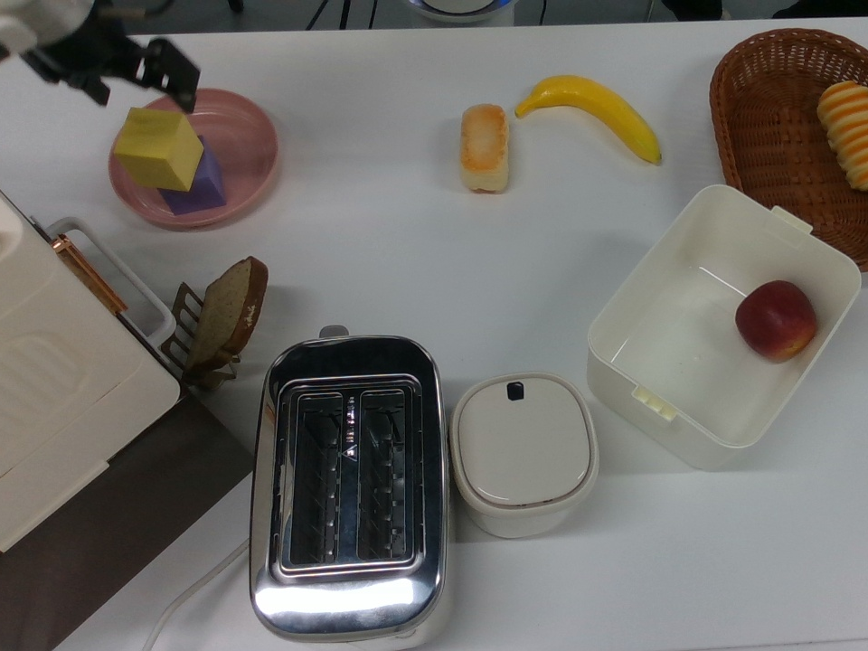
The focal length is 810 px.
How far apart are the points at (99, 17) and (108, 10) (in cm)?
1.7
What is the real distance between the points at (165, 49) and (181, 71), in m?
0.027
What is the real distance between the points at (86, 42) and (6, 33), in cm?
6.3
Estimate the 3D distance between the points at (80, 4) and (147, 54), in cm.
8.0
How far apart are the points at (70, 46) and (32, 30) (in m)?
0.039
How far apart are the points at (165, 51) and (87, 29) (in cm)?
6.7
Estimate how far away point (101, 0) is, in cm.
67.3
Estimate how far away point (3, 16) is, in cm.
60.0
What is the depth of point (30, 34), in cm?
62.3
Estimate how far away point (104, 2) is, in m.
0.677
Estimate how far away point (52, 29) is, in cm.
62.7
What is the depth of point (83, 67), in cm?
68.4
